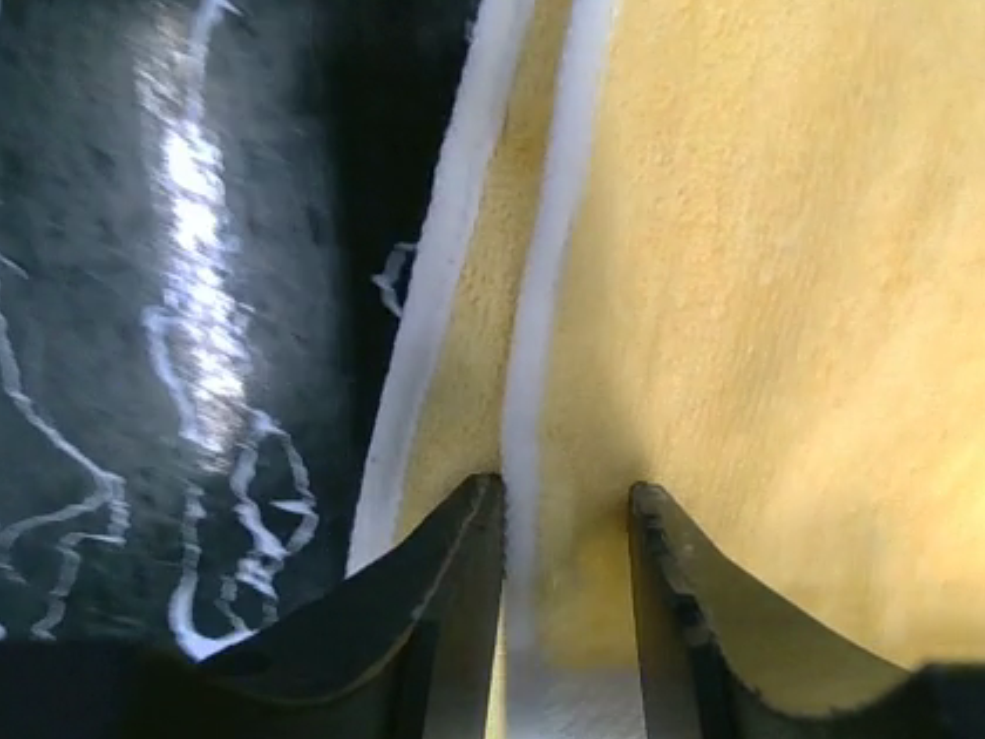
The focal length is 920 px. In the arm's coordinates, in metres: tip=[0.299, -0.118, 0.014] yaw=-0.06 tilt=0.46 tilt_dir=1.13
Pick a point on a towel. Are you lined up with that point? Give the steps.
Towel: pixel (887, 224)
Where the gripper would land: (560, 498)
Offset right in the image ≈ 0.049 m
Offset up in the image ≈ 0.046 m
Image right, in the arm's axes = (cos(yaw), sin(yaw)) = (cos(-0.06), sin(-0.06)) = (0.998, -0.060)
Image up, in the arm's axes = (-sin(yaw), cos(yaw)) = (0.060, 0.998)
Move = offset right × image right + offset up × image up = 0.049 × (0.998, -0.060) + 0.046 × (0.060, 0.998) = (0.052, 0.043) m
Goal = tip + move = (0.299, -0.118) + (0.052, 0.043) = (0.351, -0.075) m
Length of the move = √(0.052² + 0.043²) = 0.067 m
Lined up (within 0.02 m)? 0.067 ≥ 0.02, so no
